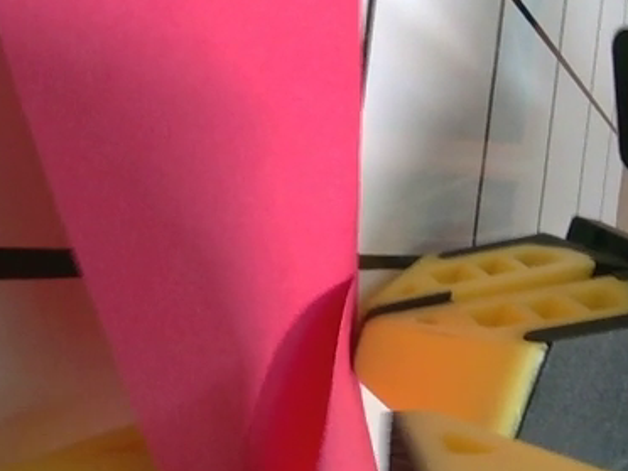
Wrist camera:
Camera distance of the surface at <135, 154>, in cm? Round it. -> approx. 8 centimetres
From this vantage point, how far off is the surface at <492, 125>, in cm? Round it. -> approx. 24 centimetres
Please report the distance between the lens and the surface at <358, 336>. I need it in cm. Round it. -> approx. 16 centimetres
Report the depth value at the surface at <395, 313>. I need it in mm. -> approx. 156 millimetres
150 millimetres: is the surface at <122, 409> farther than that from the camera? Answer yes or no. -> no
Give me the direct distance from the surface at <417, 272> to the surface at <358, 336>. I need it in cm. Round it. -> approx. 3 centimetres
